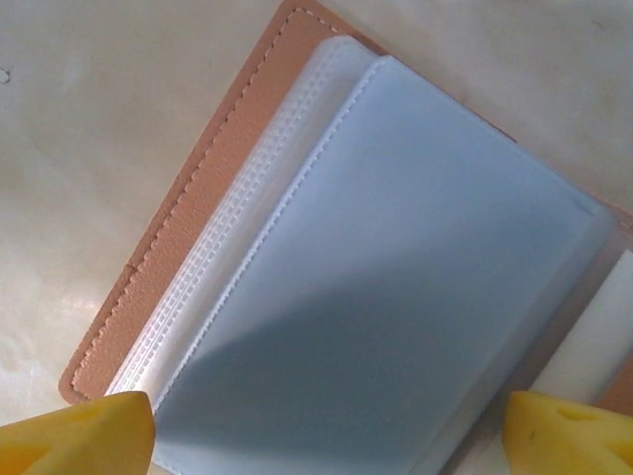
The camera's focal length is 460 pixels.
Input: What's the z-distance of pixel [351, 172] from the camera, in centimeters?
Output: about 9.0 centimeters
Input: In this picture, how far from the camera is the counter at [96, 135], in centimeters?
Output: about 10.4 centimeters
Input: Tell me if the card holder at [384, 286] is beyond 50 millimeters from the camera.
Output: yep
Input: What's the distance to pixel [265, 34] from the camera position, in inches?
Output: about 4.0 inches
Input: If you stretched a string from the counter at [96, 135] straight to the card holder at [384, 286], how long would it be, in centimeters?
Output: about 7.3 centimeters
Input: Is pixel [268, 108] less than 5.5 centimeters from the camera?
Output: nope
